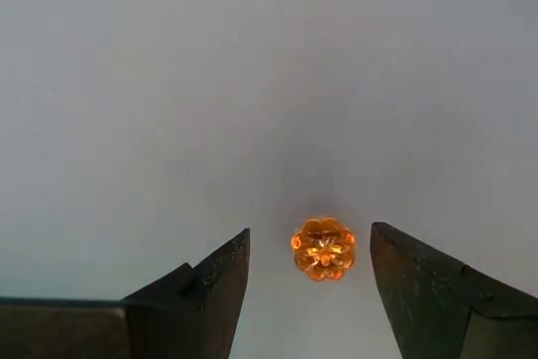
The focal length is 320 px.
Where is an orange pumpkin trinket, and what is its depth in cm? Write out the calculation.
Position in the image: (323, 248)
Endpoints: (323, 217), (323, 280)
Size in the image = 280 - 217 = 63 px
Real size ≈ 2.3 cm
Distance = focal length × real size / size in the image = 320 × 2.3 / 63 = 11.7 cm
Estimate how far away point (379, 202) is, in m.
0.120
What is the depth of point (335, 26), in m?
0.110
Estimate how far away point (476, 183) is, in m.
0.115
